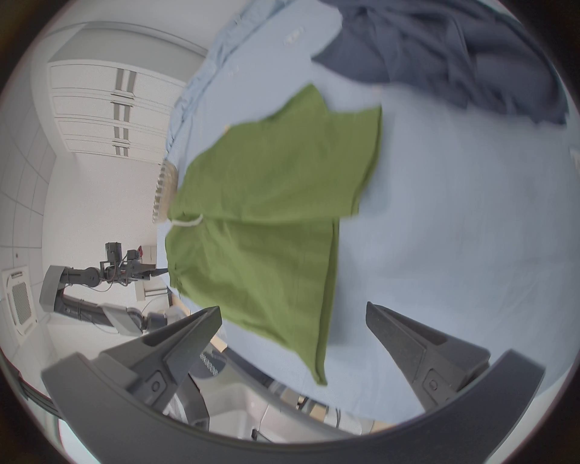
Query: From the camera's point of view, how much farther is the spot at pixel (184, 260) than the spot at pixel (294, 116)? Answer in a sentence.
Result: The difference in camera distance, the spot at pixel (184, 260) minus the spot at pixel (294, 116), is 0.17 m.
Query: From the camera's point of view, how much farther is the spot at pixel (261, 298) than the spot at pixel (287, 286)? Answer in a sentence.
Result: The difference in camera distance, the spot at pixel (261, 298) minus the spot at pixel (287, 286), is 0.03 m.
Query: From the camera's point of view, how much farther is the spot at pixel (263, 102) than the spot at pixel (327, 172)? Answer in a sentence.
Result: The difference in camera distance, the spot at pixel (263, 102) minus the spot at pixel (327, 172), is 0.08 m.
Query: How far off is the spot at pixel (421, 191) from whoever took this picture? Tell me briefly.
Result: The depth of the spot at pixel (421, 191) is 0.09 m.
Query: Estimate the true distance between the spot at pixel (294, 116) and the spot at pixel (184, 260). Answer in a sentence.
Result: The distance from the spot at pixel (294, 116) to the spot at pixel (184, 260) is 0.37 m.
